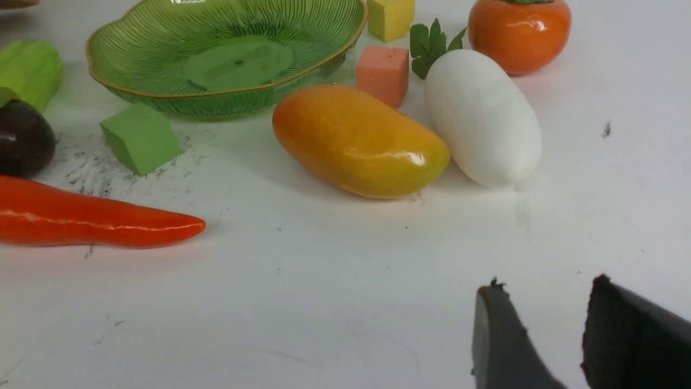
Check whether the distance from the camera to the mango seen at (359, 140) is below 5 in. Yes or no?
no
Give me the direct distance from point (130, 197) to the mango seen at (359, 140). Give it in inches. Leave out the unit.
6.6
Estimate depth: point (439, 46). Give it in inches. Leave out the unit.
15.0
